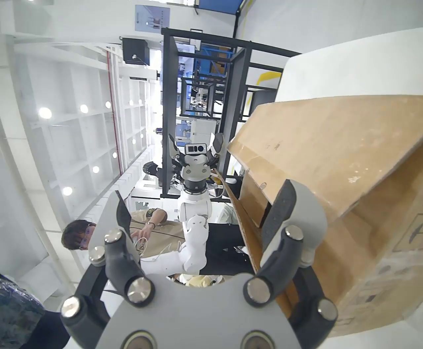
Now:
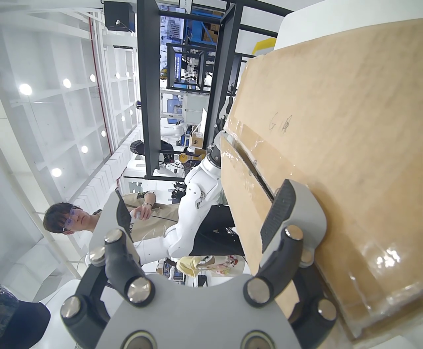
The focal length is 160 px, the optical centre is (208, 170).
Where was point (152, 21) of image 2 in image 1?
[174, 62]
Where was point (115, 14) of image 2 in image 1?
[132, 50]
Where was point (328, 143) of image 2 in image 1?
[324, 160]
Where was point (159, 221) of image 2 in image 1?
[169, 238]
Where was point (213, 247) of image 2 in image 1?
[224, 266]
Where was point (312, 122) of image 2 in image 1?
[313, 147]
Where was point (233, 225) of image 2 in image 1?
[243, 244]
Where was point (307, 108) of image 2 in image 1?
[309, 139]
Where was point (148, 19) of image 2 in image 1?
[172, 60]
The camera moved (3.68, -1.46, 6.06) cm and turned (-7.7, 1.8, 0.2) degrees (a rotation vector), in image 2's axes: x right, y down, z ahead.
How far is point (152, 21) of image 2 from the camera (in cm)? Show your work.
Same point in image 1: (174, 62)
Lens distortion: too large to triangulate
Estimated depth: about 61.0 cm
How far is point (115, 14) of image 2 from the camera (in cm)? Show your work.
Same point in image 1: (132, 50)
Lens distortion: too large to triangulate
Estimated depth: about 244.1 cm
